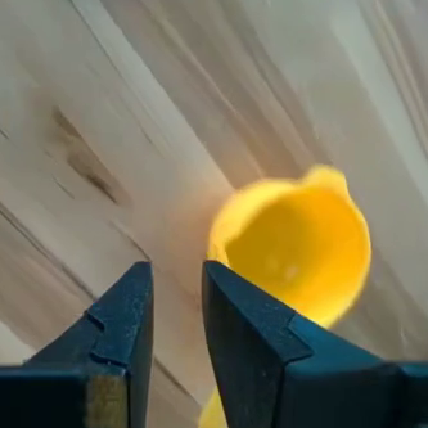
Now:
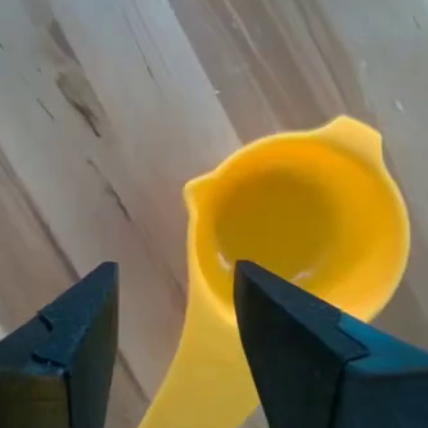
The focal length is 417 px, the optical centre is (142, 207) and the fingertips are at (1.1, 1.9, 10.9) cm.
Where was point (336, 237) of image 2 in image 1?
[318, 261]
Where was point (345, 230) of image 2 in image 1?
[325, 256]
